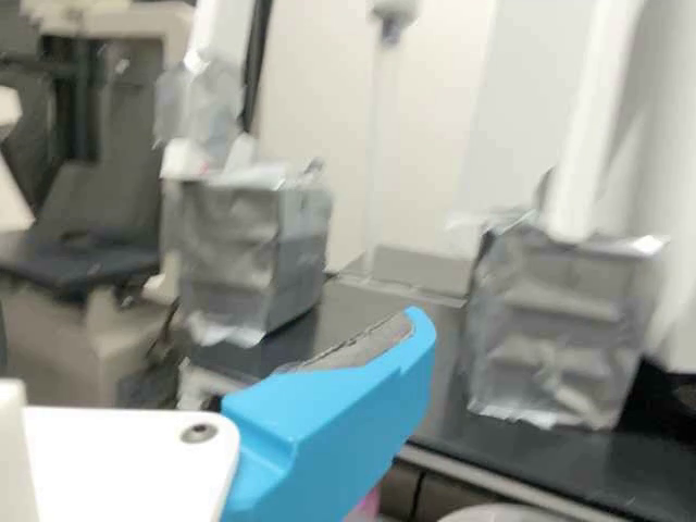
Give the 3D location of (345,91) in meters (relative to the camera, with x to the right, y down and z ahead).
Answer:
(-0.019, -0.439, 1.233)

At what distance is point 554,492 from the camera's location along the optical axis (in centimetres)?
23.8

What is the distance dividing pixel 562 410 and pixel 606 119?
0.575ft

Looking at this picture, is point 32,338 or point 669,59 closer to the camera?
point 669,59

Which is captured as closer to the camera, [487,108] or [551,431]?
[551,431]

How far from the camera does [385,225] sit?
125.7 cm

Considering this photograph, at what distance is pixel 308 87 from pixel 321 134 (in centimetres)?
12.6

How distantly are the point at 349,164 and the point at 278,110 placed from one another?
0.831 feet

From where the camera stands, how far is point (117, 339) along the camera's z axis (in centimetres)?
42.5

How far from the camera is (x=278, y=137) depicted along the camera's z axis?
4.323 feet

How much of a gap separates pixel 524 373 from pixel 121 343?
1.108 feet

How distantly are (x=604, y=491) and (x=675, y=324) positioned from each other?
0.12m

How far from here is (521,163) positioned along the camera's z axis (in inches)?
17.99

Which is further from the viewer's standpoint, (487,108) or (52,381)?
(487,108)

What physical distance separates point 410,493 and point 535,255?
0.24 metres

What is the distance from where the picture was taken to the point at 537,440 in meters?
0.28

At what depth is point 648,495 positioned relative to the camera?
239 mm

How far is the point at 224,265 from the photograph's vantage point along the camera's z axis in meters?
0.36

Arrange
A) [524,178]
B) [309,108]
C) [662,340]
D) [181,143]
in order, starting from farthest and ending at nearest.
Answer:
[309,108] → [524,178] → [181,143] → [662,340]

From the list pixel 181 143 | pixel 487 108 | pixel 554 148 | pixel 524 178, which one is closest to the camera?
pixel 181 143

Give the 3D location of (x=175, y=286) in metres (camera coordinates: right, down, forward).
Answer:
(-0.143, 0.021, 0.385)

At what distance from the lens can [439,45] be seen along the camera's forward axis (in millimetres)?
1144

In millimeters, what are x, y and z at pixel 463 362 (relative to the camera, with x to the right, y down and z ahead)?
(78, 72, 333)
